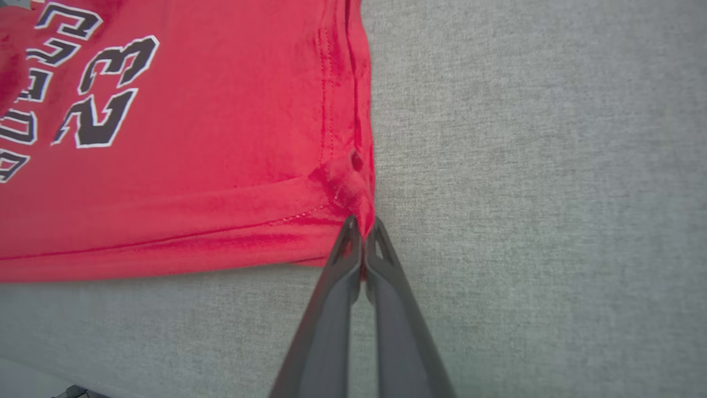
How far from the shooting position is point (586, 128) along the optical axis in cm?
10.9

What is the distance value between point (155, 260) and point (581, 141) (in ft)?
0.681

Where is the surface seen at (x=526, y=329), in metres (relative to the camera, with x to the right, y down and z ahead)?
(0.065, 0.049, 0.100)

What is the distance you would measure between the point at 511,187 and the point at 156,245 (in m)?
0.175

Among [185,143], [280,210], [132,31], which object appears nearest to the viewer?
[280,210]

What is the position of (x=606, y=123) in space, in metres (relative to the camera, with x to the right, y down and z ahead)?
(0.104, -0.030, 0.108)

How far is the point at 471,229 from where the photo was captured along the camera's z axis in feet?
0.365

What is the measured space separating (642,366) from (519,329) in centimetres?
4.1

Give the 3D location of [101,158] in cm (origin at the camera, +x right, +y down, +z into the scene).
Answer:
(-15.4, -2.4, 16.1)

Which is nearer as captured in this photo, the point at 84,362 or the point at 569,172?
the point at 569,172

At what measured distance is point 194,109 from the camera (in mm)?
156

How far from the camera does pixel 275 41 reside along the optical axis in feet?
0.510

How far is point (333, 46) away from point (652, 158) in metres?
0.148

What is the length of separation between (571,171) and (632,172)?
2.2 centimetres

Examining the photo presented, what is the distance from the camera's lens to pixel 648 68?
0.110m

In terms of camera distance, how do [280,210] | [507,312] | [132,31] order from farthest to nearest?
[132,31], [280,210], [507,312]

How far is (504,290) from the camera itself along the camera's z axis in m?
0.104

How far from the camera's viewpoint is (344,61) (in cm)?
13.8

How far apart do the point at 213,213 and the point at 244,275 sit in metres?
0.035

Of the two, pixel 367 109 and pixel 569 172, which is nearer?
pixel 569 172

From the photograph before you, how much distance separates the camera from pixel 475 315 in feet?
0.344

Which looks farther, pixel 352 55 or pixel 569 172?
pixel 352 55

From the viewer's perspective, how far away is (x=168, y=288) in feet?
0.465
